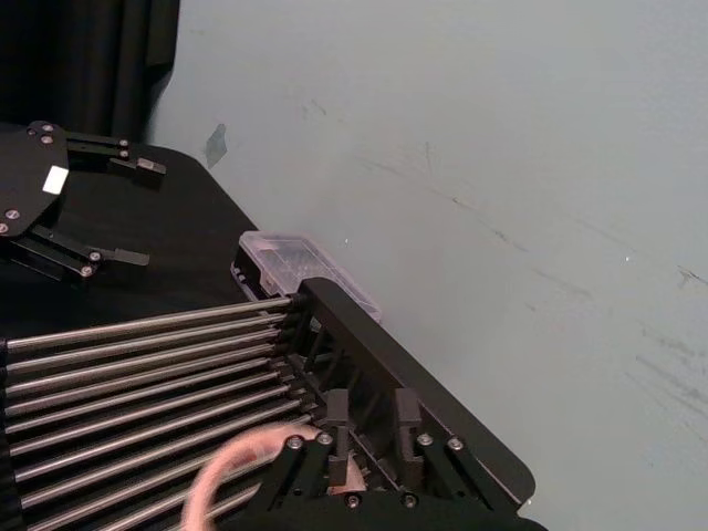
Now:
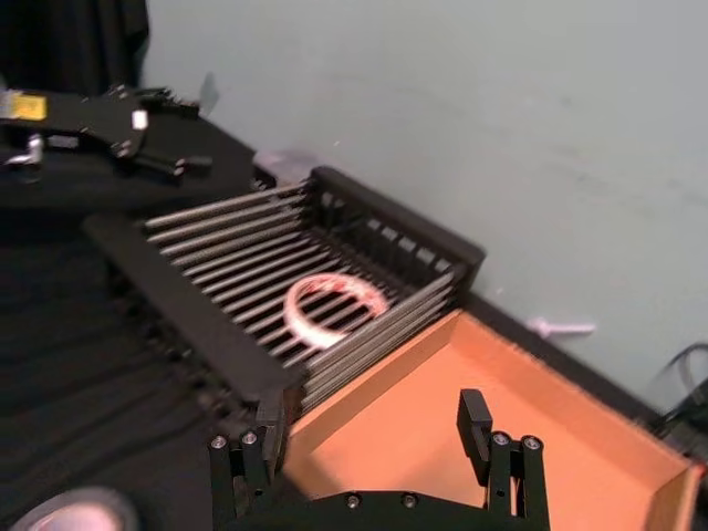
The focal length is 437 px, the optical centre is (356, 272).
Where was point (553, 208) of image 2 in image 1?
[636, 421]
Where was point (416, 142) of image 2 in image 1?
[448, 269]
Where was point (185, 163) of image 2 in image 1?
[102, 259]
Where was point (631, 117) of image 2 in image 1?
out of view
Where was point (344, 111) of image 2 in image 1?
[363, 206]
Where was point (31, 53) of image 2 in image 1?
[35, 65]
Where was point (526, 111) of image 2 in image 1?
[615, 274]
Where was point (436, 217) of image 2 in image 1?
[456, 373]
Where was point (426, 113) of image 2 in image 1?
[468, 237]
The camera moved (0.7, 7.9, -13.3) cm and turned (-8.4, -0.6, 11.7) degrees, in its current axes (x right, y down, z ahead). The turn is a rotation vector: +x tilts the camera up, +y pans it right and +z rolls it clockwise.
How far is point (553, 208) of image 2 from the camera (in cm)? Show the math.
In image 1: (636, 421)
Lens distortion: small
Without the rotation = (636, 421) rotated by (8.4, 0.6, -11.7) degrees = (652, 296)
Parallax in x = 652 − 553 = 99 px
Pixels from centre = 652 − 356 = 296 px
Depth = (focal length × move right − pixels from centre × move ahead) / parallax = (437 × 0.7 − 296 × (-13.3)) / 99 = (305.9 − (-3936.8)) / 99 = 4242.7 / 99 = 42.9 cm
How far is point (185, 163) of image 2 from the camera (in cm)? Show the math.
In image 1: (102, 259)
Lens distortion: small
Without the rotation = (102, 259) rotated by (8.4, 0.6, -11.7) degrees = (103, 247)
Parallax in y = 247 − 163 = 84 px
Pixels from centre = 247 − 272 = -25 px
Depth = (focal length × move down − pixels from centre × move ahead) / parallax = (437 × 7.9 − (-25) × (-13.3)) / 84 = (3452.3 − 332.5) / 84 = 3119.8 / 84 = 37.1 cm
